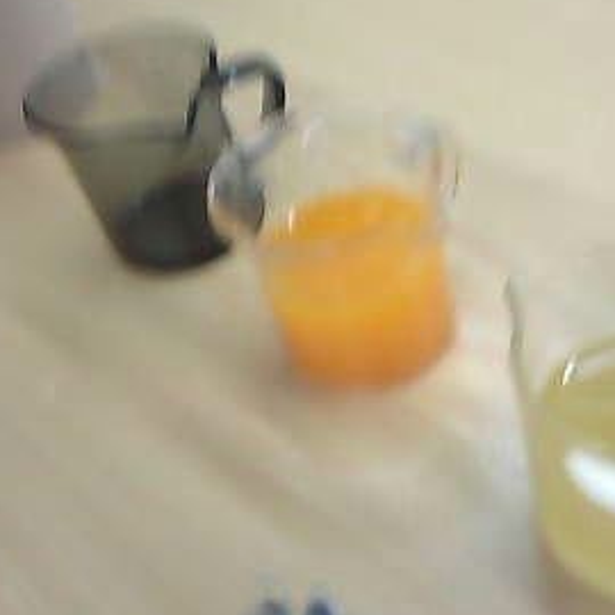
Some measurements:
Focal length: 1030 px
- gripper aperture needed for the orange juice at (x=354, y=276)? Answer in a sentence.
- The span of the orange juice at (x=354, y=276) from edge to edge is 47 mm.
- the depth at the orange juice at (x=354, y=276)? Answer in a sentence.
- Along the camera's viewing axis, the orange juice at (x=354, y=276) is 255 mm out.
